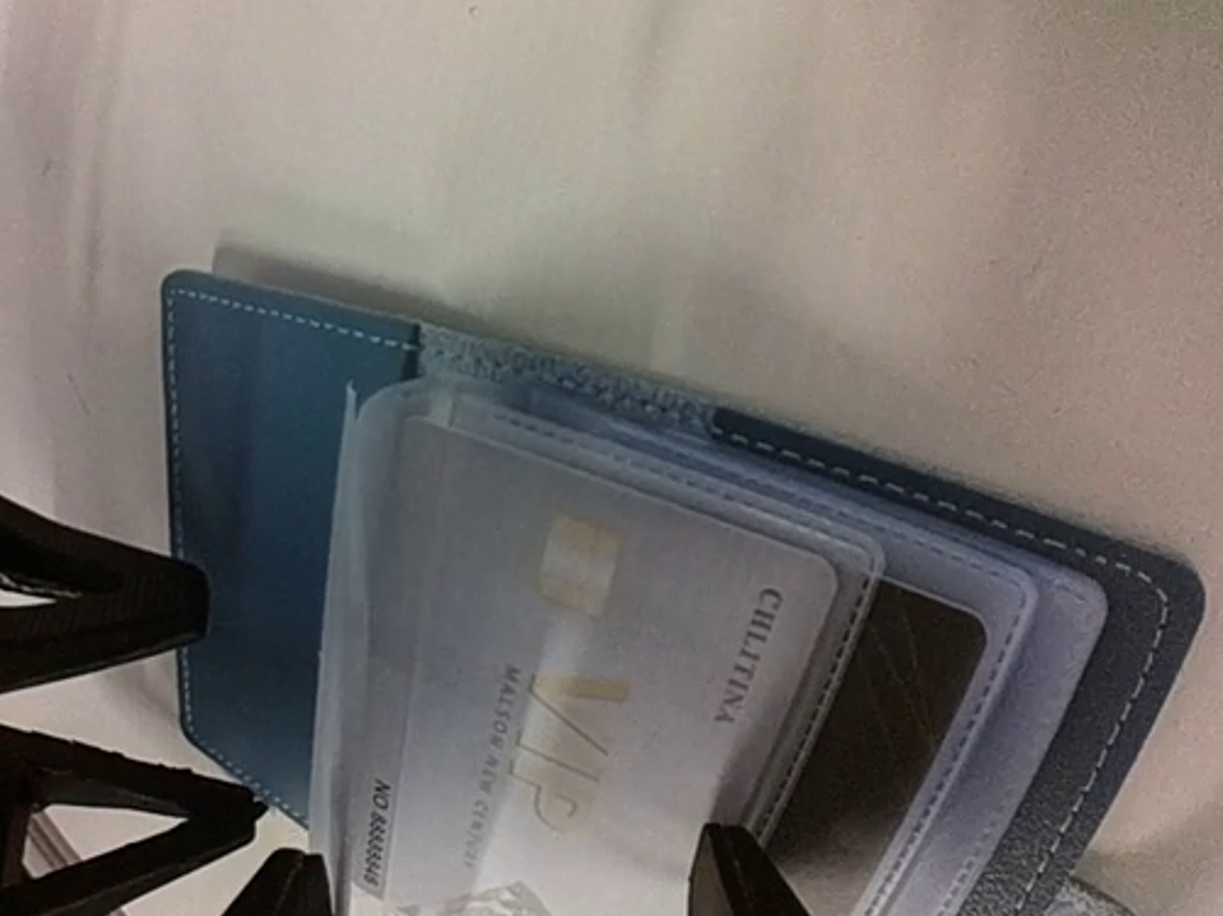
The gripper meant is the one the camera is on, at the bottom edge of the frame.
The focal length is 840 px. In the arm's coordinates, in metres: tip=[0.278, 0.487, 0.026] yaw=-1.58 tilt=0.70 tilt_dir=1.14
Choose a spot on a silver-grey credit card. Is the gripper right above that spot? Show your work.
Silver-grey credit card: pixel (611, 690)
Spot straight below the gripper: (558, 829)
Gap right in the image ≈ 0.007 m
Gap up in the image ≈ 0.023 m
Image right, in the arm's axes = (cos(yaw), sin(yaw)) = (cos(-1.58), sin(-1.58)) = (-0.009, -1.000)
Image up, in the arm's axes = (-sin(yaw), cos(yaw)) = (1.000, -0.009)
Move = gap right × image right + gap up × image up = 0.007 × (-0.009, -1.000) + 0.023 × (1.000, -0.009) = (0.023, -0.007) m
New position = tip + move = (0.278, 0.487) + (0.023, -0.007) = (0.301, 0.480) m
Distance to move = √(0.023² + (-0.007)²) = 0.024 m
Lined up (within 0.02 m)? 0.024 ≥ 0.02, so no
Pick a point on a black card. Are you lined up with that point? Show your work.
Black card: pixel (909, 704)
Spot straight below the gripper: (558, 829)
Gap right in the image ≈ 0.041 m
Gap up in the image ≈ 0.026 m
Image right, in the arm's axes = (cos(yaw), sin(yaw)) = (cos(-1.58), sin(-1.58)) = (-0.009, -1.000)
Image up, in the arm's axes = (-sin(yaw), cos(yaw)) = (1.000, -0.009)
Move = gap right × image right + gap up × image up = 0.041 × (-0.009, -1.000) + 0.026 × (1.000, -0.009) = (0.026, -0.041) m
New position = tip + move = (0.278, 0.487) + (0.026, -0.041) = (0.304, 0.446) m
Distance to move = √(0.026² + (-0.041)²) = 0.049 m
Lined up (within 0.02 m)? 0.049 ≥ 0.02, so no
